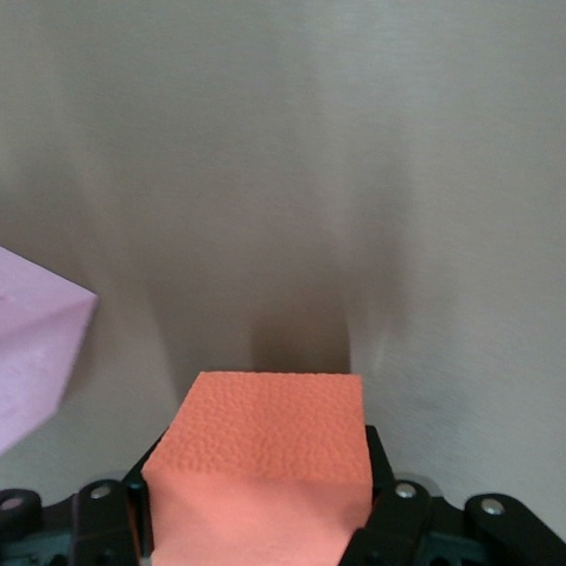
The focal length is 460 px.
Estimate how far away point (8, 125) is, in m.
0.172
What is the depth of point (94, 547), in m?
0.086
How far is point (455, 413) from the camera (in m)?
0.183
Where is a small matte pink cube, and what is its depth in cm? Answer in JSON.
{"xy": [1, 323], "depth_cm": 14.3}
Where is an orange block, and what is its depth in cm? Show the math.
Position in the image: (256, 474)
Opposite edges: (142, 471), (370, 471)
Size in the image = 370 − 142 = 228 px
Physical size ≈ 5.9 cm
Distance from the camera = focal length × physical size ÷ size in the image = 460 × 5.9 ÷ 228 = 11.9 cm
